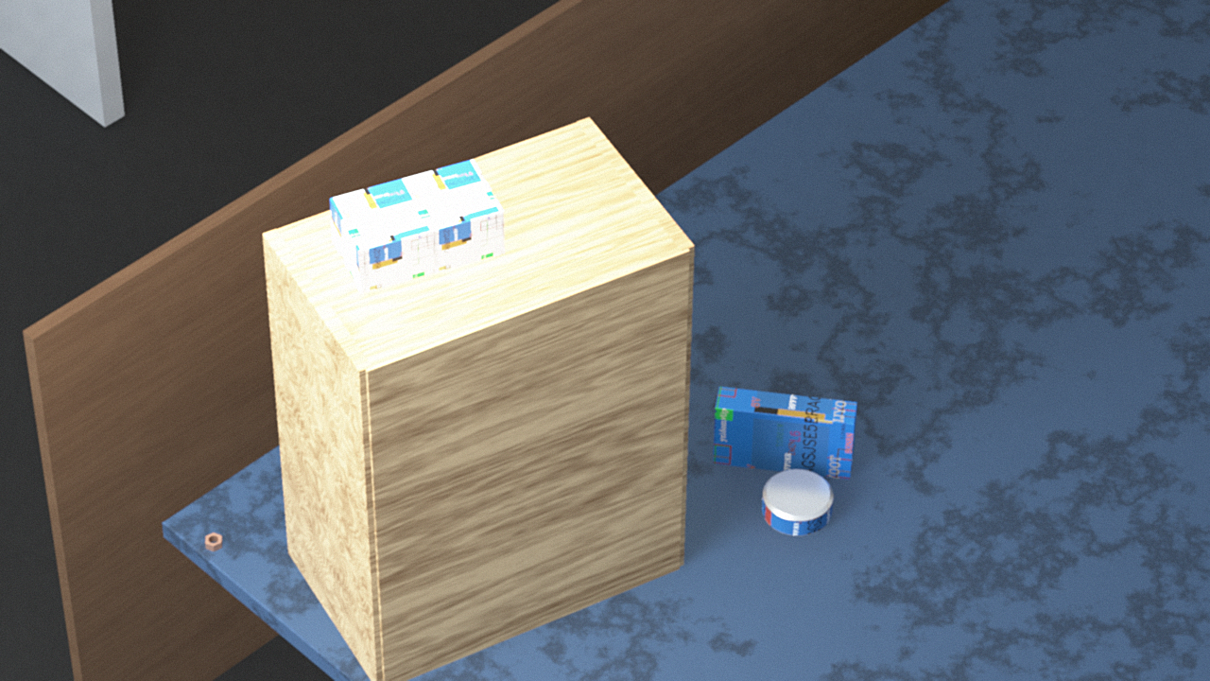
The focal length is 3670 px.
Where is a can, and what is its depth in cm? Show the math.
Location: (797, 502)
Edges: (762, 502), (832, 502)
Size in the image = 832 − 762 = 70 px
True size ≈ 8.4 cm
Depth = focal length × true size / size in the image = 3670 × 8.4 / 70 = 440.4 cm
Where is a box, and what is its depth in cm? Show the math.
Location: (417, 226)
Edges: (337, 248), (498, 203)
Size in the image = √((498 − 337)² + (248 − 203)²) = 167 px
True size ≈ 18.2 cm
Depth = focal length × true size / size in the image = 3670 × 18.2 / 167 = 400.0 cm
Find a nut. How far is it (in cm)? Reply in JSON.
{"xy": [214, 545], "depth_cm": 439.8}
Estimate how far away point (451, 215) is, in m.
3.964
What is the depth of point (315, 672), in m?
5.111
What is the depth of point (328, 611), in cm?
432.9
